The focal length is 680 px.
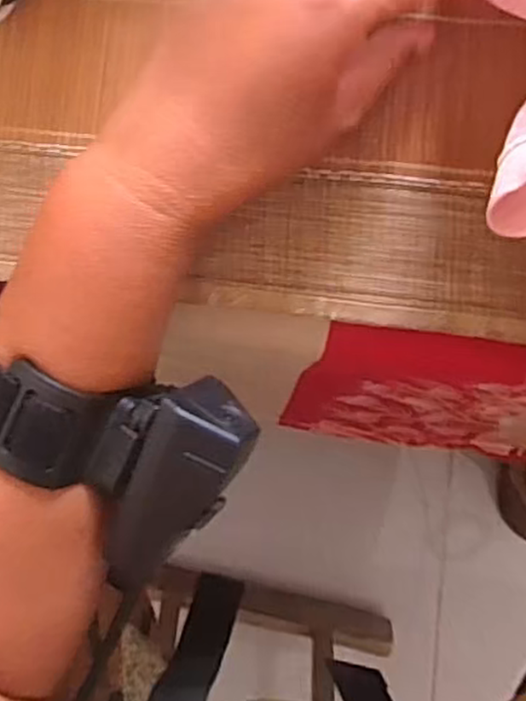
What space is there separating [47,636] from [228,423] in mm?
104

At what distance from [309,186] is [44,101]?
12.0 cm

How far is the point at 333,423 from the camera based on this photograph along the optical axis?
46.5cm

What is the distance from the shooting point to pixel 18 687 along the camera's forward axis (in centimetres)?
27.9

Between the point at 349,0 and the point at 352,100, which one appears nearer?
the point at 349,0

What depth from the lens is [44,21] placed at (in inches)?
10.29

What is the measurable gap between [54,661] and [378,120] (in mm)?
239

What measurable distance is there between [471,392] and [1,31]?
0.279 metres

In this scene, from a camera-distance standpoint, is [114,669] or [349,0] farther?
[114,669]

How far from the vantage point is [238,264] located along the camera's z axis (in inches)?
11.47

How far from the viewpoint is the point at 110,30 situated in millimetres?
266

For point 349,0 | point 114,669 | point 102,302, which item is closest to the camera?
point 349,0

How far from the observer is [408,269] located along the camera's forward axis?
0.965 ft

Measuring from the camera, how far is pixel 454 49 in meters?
0.276

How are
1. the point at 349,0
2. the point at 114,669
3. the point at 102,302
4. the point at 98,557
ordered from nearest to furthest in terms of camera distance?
1. the point at 349,0
2. the point at 102,302
3. the point at 98,557
4. the point at 114,669

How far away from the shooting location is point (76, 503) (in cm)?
26.0

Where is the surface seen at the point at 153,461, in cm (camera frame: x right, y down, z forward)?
(-3.9, 3.5, 25.2)

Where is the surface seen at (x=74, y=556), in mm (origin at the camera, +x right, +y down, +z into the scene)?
(-69, 69, 267)

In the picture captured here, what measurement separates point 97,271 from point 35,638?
13.5cm

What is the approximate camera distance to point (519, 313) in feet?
0.978

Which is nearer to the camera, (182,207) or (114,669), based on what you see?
(182,207)

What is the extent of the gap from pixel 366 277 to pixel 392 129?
6.2 cm

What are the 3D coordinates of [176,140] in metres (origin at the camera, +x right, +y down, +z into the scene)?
(-0.028, -0.069, 0.216)
